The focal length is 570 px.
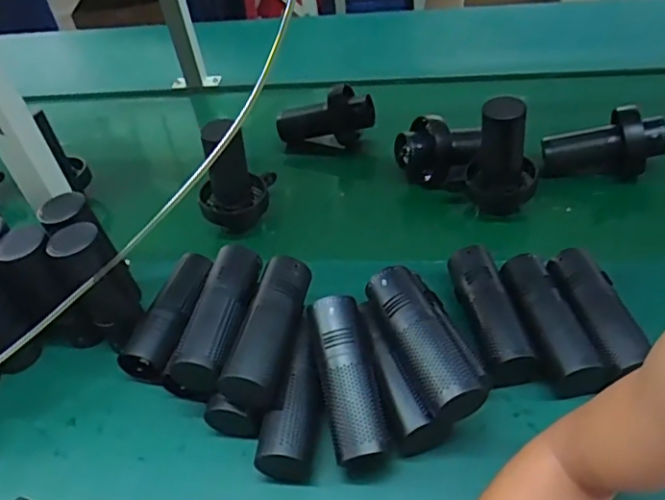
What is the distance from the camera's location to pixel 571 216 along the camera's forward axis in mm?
812

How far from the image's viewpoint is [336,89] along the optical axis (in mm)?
938

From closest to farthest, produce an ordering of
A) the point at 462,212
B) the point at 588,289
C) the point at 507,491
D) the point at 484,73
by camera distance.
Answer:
the point at 507,491, the point at 588,289, the point at 462,212, the point at 484,73

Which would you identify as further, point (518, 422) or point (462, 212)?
point (462, 212)

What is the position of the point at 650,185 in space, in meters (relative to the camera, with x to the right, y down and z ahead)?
(0.453, -0.093, 0.813)

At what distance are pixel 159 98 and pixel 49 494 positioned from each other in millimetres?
841

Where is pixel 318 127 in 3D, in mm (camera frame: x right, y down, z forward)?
(-23, -204, 948)

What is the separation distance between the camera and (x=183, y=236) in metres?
0.83

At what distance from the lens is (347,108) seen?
3.044 feet

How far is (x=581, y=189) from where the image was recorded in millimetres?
839

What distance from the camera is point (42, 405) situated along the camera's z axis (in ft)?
2.12

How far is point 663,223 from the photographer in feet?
2.51

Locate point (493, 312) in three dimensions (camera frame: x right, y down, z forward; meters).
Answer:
(0.172, 0.066, 0.608)

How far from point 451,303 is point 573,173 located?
0.32 metres

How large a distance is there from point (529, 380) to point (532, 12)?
96.4cm

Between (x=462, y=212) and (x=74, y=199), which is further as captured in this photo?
(x=462, y=212)

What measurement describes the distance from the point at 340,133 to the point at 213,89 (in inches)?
13.59

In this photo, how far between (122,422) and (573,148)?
2.310 feet

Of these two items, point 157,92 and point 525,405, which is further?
point 157,92

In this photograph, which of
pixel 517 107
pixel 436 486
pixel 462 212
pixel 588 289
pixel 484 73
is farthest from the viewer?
pixel 484 73

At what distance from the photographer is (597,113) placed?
3.488 ft

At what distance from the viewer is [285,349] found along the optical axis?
0.58 metres

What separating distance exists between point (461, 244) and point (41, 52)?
1.11 meters
